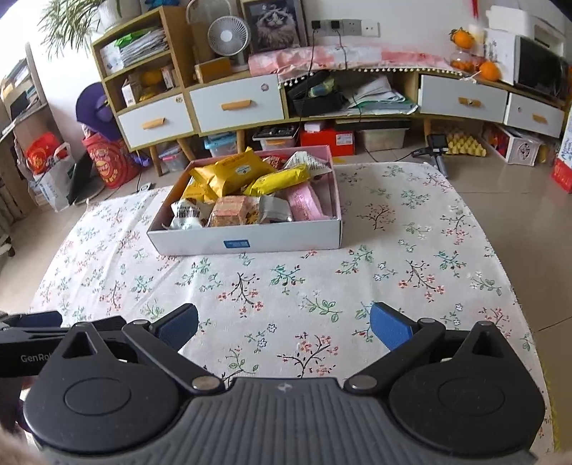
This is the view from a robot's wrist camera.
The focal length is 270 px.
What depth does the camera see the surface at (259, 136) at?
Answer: The surface at (259, 136) sits about 1.07 m away.
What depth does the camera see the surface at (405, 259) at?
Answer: The surface at (405, 259) sits about 0.29 m away.
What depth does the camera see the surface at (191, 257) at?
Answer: The surface at (191, 257) sits about 0.35 m away.
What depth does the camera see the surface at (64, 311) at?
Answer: The surface at (64, 311) sits about 0.31 m away.
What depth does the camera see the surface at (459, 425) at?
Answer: The surface at (459, 425) sits about 0.03 m away.
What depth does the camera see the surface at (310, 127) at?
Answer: The surface at (310, 127) sits about 1.04 m away.
